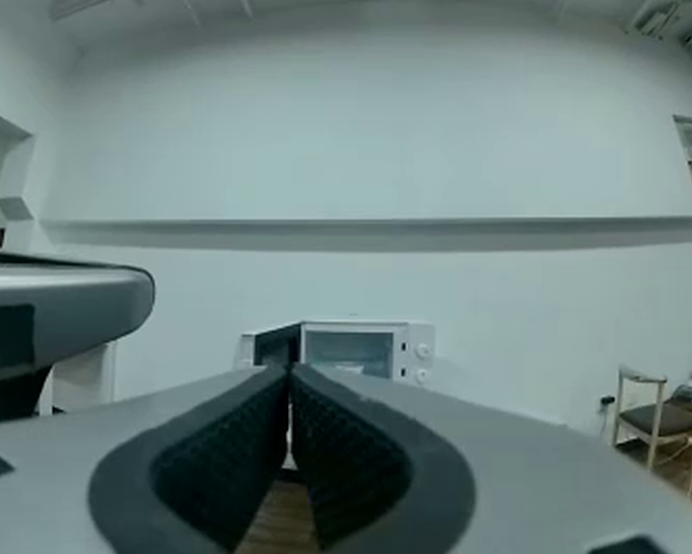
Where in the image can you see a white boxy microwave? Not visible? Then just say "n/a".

(358, 350)

